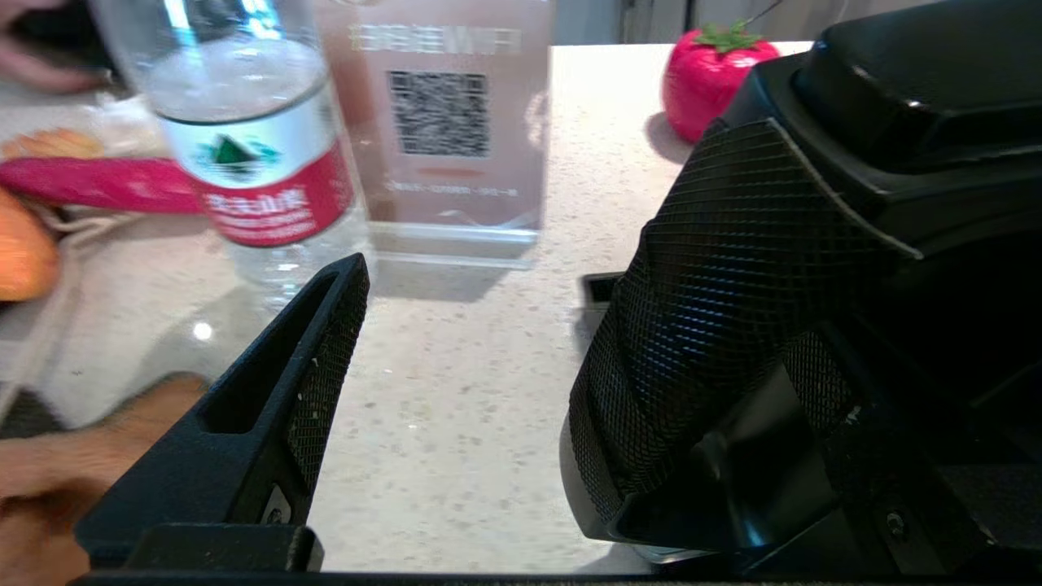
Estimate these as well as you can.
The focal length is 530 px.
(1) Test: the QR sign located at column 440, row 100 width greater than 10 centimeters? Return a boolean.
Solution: False
